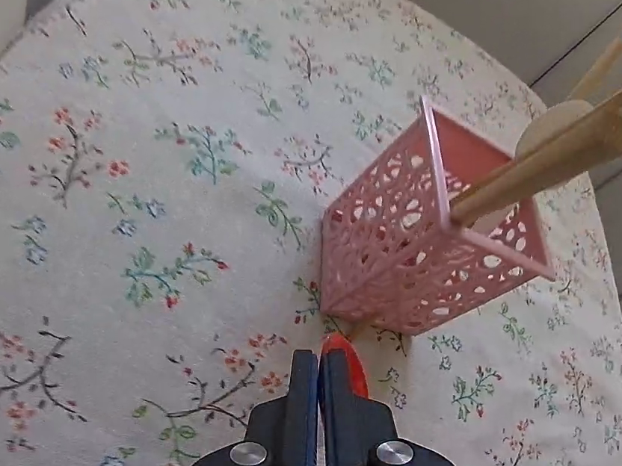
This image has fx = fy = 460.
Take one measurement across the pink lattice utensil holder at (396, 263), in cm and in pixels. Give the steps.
Physical size ≈ 9.5 cm
Opposite edges: (384, 151), (453, 317)
Size in the image = sqrt((453 - 384)^2 + (317 - 151)^2) = 180 px
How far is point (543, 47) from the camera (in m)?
0.934
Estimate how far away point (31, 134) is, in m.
0.196
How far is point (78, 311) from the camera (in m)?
0.180
